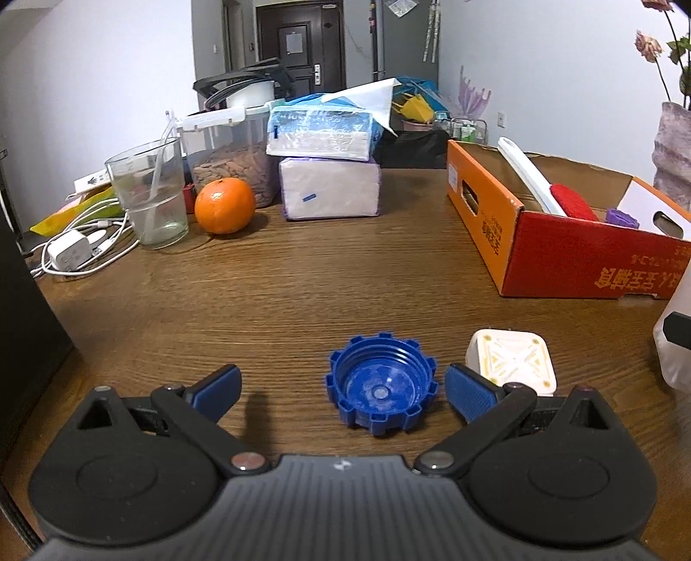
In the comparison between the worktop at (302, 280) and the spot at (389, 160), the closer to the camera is the worktop at (302, 280).
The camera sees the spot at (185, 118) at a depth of 12 inches.
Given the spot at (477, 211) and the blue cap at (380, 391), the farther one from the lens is the spot at (477, 211).
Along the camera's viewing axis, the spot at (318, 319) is 8 inches out.
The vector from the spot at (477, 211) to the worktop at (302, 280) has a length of 7 inches.
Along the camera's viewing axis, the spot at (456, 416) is 6 inches out.
